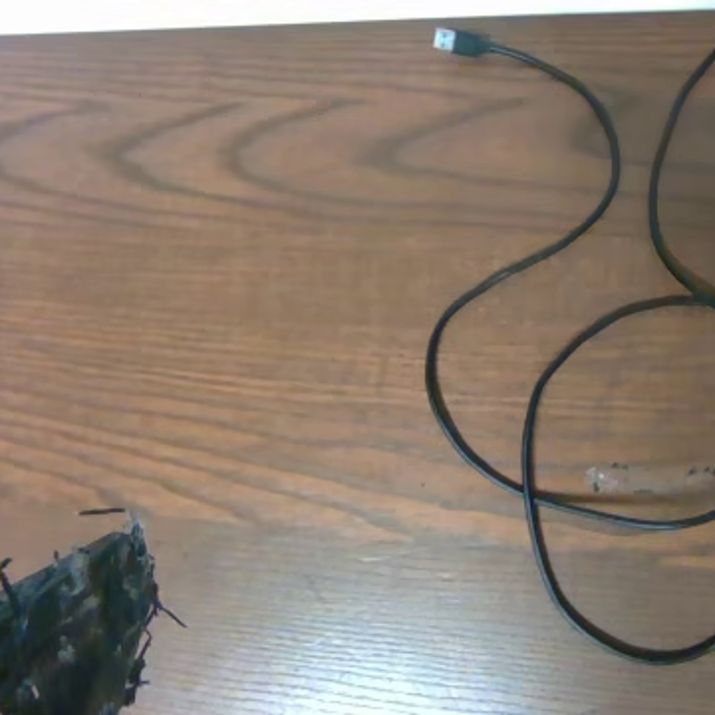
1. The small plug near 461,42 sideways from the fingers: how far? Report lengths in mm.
Right by 3 millimeters.
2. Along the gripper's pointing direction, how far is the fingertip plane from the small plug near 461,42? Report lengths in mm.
401 millimeters.
